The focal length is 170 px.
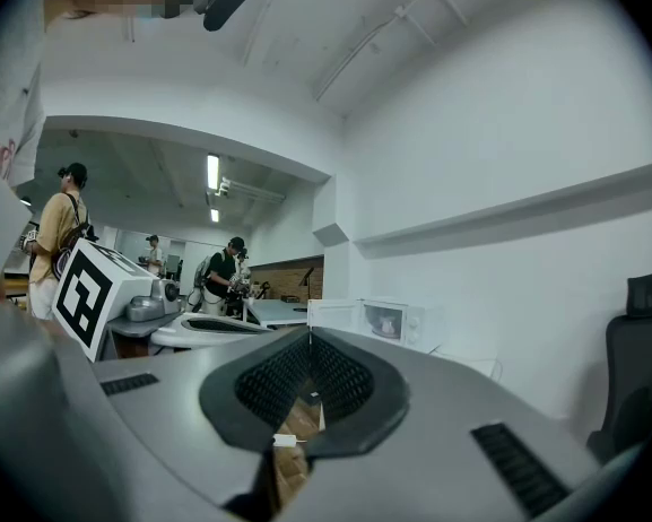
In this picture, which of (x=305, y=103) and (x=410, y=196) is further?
(x=305, y=103)

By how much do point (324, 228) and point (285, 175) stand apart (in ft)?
7.38

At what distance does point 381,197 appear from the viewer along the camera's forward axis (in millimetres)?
1277

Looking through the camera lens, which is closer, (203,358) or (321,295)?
(203,358)

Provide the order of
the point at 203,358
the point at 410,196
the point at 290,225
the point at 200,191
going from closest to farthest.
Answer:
1. the point at 203,358
2. the point at 410,196
3. the point at 290,225
4. the point at 200,191

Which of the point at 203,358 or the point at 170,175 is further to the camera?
the point at 170,175

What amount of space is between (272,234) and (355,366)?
405.8cm

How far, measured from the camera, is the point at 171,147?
2.24m

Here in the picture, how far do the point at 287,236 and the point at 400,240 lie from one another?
7.256 ft

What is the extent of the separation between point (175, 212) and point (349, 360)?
7.10 metres

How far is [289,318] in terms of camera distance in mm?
1649

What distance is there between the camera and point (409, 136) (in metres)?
1.04

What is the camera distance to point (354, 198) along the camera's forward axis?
5.092ft

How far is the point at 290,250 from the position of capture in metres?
2.86

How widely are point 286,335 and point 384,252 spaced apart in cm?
142.1

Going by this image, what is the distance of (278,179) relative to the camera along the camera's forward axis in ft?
10.65

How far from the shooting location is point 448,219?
2.860 feet

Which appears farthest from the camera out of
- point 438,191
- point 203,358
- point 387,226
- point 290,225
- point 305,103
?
point 290,225

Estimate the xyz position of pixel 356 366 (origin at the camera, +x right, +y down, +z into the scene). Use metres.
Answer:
(0.015, 0.050, 0.075)

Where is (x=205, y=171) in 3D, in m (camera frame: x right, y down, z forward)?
(-2.902, -2.116, 3.171)

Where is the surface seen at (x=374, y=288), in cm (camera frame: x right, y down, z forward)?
(42.7, 24.6, 147.7)

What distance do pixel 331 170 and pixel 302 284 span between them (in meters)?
1.34

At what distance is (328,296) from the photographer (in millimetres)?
1707
